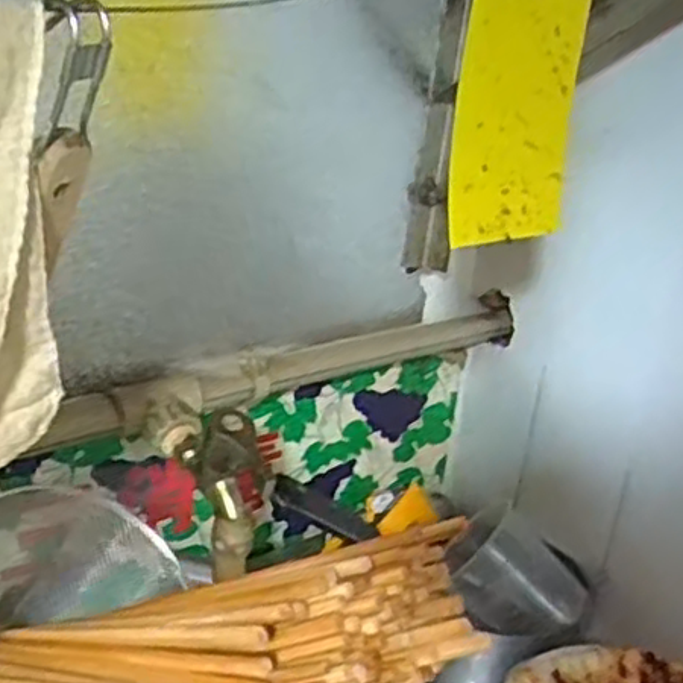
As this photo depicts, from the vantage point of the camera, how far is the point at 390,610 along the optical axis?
1.130ft

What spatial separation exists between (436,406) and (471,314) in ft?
0.306

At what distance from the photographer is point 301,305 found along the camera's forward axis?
0.729m

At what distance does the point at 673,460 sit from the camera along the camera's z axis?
72.2 cm

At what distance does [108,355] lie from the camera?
2.103ft

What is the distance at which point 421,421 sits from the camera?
0.876m

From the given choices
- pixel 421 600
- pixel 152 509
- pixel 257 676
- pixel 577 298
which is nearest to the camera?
pixel 257 676

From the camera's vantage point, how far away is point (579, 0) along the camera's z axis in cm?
51.6

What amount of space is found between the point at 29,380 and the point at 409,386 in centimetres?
51.8

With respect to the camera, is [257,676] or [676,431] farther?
[676,431]

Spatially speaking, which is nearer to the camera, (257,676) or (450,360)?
(257,676)

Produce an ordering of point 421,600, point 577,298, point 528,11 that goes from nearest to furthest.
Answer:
point 421,600 < point 528,11 < point 577,298

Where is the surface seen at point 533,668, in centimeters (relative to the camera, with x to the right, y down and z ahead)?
(13.9, 23.8, 67.2)

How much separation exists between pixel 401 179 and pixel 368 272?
0.259 ft

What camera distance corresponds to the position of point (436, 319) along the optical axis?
0.839 metres

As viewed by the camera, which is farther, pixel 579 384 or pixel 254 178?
pixel 579 384

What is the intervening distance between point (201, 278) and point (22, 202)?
0.334 m

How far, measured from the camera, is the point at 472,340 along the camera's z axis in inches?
33.94

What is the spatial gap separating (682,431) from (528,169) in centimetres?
28.6

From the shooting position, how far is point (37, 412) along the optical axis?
1.228ft

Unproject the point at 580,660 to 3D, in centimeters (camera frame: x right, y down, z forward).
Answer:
(18.1, 24.1, 69.9)

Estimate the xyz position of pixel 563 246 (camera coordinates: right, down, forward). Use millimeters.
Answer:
(183, -78, 775)

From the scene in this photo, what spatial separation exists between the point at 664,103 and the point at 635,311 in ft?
0.505
